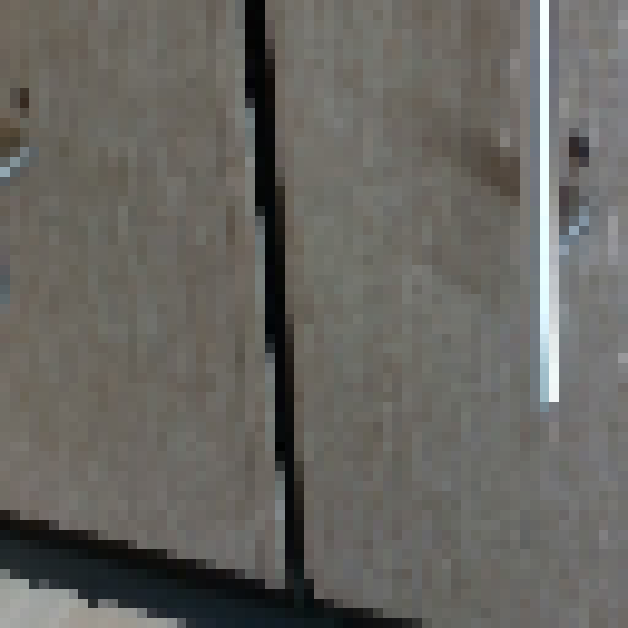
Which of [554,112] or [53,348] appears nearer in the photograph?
[554,112]

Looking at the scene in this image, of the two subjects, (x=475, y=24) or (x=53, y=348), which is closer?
(x=475, y=24)

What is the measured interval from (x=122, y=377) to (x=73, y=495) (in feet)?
0.175

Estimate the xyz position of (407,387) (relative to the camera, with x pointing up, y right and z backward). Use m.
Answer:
(-0.019, 0.032, -0.416)

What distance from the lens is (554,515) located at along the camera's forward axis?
0.403 m

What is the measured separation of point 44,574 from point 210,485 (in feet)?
0.315

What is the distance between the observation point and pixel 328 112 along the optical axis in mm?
402

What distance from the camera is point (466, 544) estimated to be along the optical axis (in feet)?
1.385

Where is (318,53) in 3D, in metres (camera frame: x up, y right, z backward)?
(0.064, 0.002, -0.398)

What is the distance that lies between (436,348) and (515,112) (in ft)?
0.222

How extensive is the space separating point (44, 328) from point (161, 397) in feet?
0.183

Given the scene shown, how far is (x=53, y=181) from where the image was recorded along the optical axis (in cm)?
46.2

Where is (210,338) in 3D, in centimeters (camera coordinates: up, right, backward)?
(-0.7, -3.8, -44.8)

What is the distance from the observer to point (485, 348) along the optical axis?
1.307 ft

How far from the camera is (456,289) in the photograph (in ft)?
1.304

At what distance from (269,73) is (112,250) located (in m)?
0.087

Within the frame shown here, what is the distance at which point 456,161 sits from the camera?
0.385 m

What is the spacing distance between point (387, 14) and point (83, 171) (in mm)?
134

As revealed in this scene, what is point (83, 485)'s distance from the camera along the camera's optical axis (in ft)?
1.628

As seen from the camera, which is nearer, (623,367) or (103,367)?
(623,367)

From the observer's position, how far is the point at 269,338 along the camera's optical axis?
0.439 m
